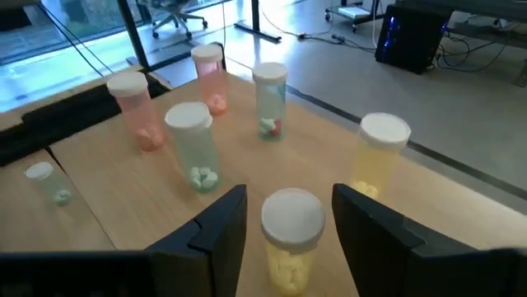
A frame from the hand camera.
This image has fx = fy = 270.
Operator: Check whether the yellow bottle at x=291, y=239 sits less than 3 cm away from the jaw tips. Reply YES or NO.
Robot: YES
